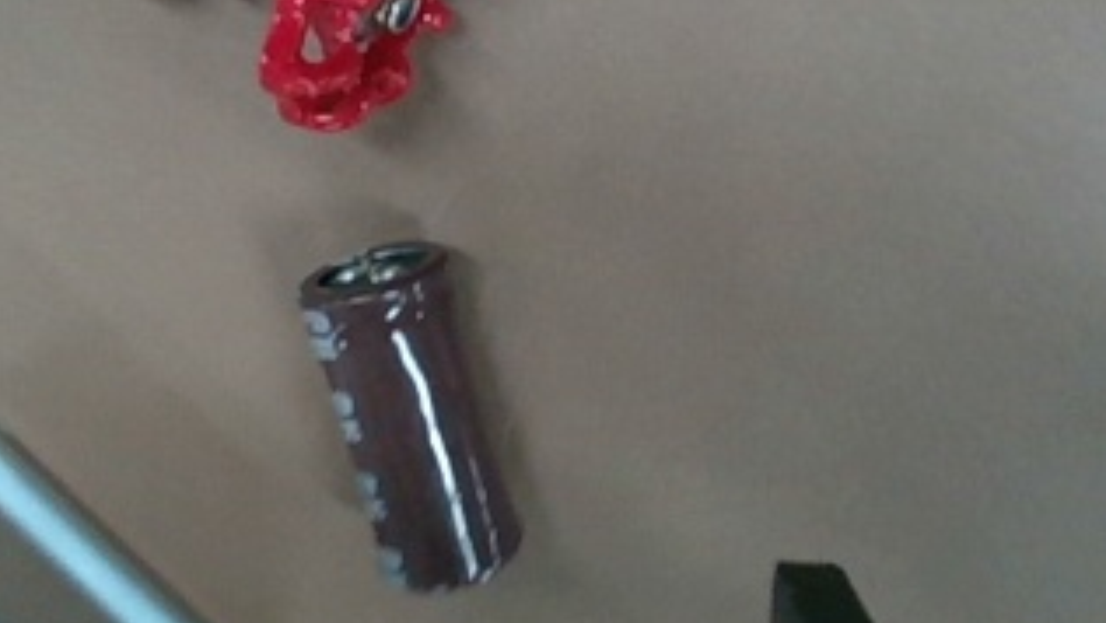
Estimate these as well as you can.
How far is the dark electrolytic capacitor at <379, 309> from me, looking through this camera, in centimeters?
Close to 24.9 centimeters.

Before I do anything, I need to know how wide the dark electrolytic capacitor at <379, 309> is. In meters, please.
I'd put it at 0.026 meters.

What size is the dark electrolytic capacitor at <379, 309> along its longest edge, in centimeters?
I'd put the dark electrolytic capacitor at <379, 309> at 6.5 centimeters.

